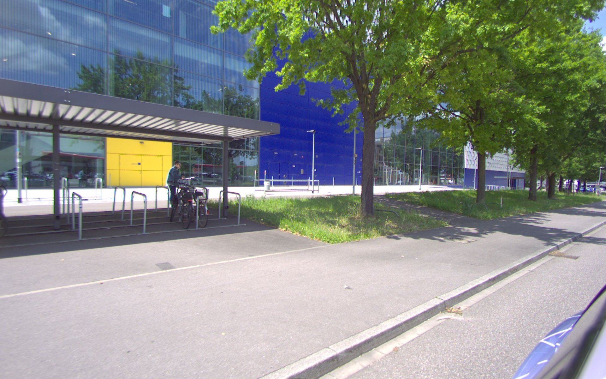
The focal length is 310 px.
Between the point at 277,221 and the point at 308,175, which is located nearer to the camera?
the point at 277,221

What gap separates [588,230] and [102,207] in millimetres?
16853

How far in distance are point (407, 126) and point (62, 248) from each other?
2118 cm

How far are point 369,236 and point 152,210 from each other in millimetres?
7257

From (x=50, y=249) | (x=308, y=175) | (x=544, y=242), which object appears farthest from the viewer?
(x=308, y=175)

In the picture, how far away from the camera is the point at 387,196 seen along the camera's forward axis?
66.2 ft

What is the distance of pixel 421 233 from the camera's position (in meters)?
8.65

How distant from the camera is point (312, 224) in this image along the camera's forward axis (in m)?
7.88

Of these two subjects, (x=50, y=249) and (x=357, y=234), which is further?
(x=357, y=234)

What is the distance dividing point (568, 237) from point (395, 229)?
5.14 m

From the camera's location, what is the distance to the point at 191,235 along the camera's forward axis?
7.08 m

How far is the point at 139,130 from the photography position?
27.0 ft

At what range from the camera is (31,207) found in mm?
10363

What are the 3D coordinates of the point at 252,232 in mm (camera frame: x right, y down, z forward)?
(-1132, 1097, 7628)

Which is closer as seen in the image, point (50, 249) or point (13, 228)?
point (50, 249)

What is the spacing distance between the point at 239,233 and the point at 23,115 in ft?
16.8

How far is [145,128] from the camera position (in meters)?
8.25

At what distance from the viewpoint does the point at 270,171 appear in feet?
91.3

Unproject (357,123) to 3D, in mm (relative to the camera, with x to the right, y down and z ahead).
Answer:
(2320, -2387, 12500)

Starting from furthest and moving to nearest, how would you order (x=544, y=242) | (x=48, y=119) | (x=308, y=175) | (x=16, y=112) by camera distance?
(x=308, y=175)
(x=544, y=242)
(x=48, y=119)
(x=16, y=112)

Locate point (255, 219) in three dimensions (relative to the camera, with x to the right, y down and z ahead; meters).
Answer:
(-1.30, 0.99, 9.42)

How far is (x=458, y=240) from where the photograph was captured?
25.7 ft

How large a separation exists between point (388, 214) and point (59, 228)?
34.9 feet
